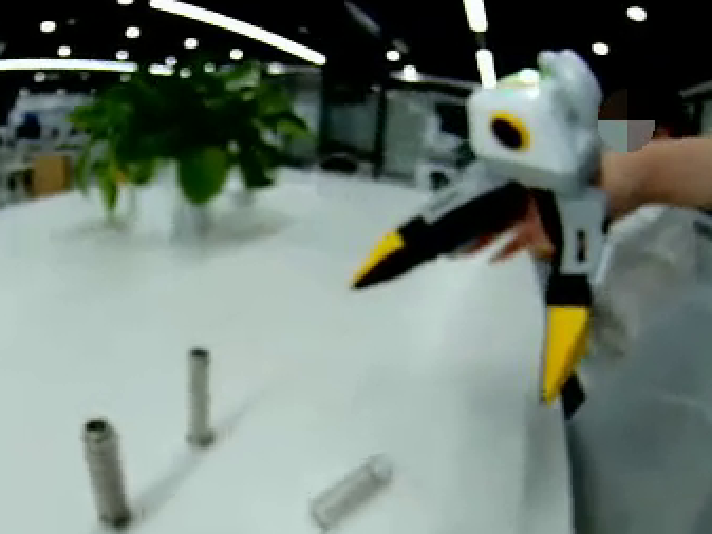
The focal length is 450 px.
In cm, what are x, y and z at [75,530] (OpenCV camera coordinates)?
(-12.5, 11.6, 14.7)

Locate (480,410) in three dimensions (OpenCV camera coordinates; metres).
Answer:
(0.094, 0.099, 0.310)

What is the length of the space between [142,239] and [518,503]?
1.986ft

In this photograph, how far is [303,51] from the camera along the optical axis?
559.4 cm

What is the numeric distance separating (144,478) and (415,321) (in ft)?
1.029

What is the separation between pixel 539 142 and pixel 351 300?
11.30 inches

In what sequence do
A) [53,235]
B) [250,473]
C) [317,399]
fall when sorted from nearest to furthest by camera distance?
1. [250,473]
2. [317,399]
3. [53,235]

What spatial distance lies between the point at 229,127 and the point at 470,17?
5.086 metres

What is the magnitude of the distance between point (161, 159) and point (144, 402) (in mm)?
425

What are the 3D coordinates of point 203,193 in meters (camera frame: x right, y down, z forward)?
(-0.204, -0.108, 0.595)

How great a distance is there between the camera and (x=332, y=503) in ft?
0.627

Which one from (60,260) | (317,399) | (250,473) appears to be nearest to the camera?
(250,473)

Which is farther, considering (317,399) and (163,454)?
(317,399)

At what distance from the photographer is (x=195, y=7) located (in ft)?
14.744

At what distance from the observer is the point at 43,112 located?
4.430 metres

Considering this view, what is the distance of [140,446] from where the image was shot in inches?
8.43

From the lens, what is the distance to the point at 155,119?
0.565 m

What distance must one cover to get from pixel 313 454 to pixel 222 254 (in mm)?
400

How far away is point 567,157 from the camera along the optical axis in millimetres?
235

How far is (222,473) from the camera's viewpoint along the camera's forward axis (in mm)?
208

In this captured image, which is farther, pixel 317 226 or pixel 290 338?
pixel 317 226

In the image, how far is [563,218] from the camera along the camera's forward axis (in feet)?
0.808

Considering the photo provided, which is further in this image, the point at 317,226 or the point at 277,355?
the point at 317,226
